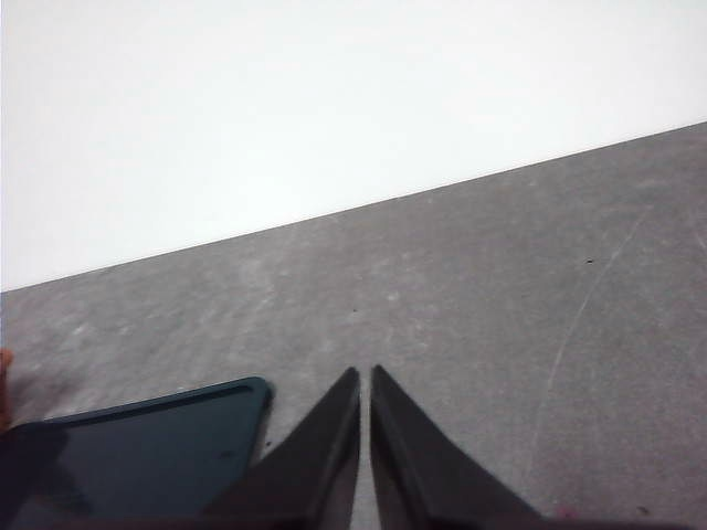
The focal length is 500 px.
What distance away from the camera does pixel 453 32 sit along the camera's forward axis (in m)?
0.633

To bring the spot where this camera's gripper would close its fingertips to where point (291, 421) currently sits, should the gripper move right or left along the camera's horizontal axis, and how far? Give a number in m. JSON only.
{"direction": "left", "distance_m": 0.055}

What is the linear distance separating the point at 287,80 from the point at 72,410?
46.4 cm

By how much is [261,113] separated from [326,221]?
0.175 m

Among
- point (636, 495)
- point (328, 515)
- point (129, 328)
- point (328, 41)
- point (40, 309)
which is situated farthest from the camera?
point (40, 309)

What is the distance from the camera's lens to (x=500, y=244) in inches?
21.01

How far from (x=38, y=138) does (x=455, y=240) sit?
0.608 meters

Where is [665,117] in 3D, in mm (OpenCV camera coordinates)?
(408, -197, 674)

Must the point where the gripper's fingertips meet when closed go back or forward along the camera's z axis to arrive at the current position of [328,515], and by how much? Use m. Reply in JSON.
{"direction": "back", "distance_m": 0.043}

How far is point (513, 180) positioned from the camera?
683mm

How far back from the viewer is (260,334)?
1.664 feet

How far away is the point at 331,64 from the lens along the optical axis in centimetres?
65.5

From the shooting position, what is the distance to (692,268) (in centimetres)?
41.2

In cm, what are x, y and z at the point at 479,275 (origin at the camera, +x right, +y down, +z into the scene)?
(11.6, 1.2, 49.1)

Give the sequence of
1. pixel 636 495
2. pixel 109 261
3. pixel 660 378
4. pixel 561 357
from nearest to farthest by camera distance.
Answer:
pixel 636 495, pixel 660 378, pixel 561 357, pixel 109 261

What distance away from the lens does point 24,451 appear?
43.5cm

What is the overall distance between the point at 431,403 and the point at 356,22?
49.1 centimetres

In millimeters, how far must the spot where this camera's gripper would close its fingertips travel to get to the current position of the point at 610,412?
250

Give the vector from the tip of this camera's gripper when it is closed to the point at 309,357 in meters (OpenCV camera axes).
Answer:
(-0.048, 0.055, 0.325)

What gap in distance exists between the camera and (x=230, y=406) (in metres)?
0.411

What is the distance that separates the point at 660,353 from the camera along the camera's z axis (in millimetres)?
342

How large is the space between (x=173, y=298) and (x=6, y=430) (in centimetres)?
22.4

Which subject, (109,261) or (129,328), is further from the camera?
(109,261)

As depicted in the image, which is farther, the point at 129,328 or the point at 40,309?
the point at 40,309

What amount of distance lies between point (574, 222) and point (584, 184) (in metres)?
0.101

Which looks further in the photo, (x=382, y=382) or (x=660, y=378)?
(x=660, y=378)

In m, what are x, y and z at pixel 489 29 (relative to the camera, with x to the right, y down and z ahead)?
(0.160, -0.295, 0.629)
